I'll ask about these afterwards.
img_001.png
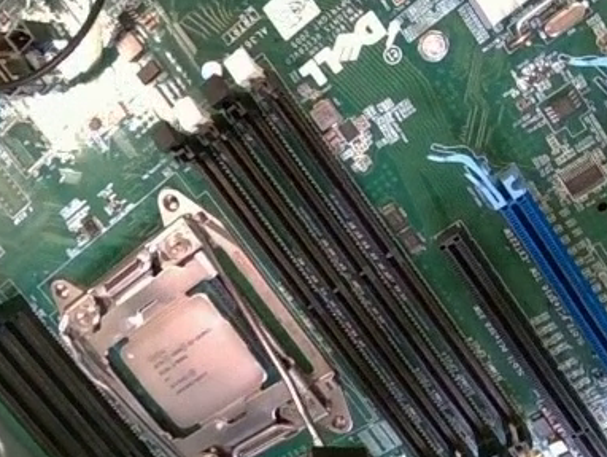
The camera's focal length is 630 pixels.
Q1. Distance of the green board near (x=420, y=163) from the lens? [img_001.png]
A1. About 19.1 cm from the camera.

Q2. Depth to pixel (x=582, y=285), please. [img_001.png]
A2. Roughly 18.0 cm.

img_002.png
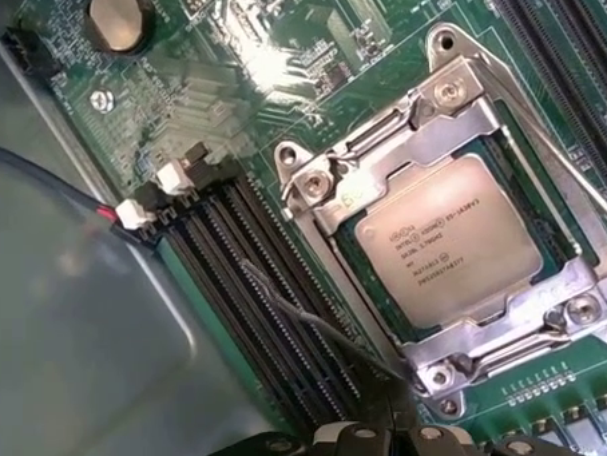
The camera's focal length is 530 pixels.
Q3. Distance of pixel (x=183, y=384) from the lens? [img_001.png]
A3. It's 21.5 cm away.

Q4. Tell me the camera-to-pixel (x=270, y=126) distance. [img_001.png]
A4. Somewhere near 19.4 cm.

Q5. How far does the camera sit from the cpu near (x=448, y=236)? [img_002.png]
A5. Its depth is about 14.6 cm.

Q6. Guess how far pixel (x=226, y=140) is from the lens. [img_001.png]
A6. 19.5 cm, roughly.

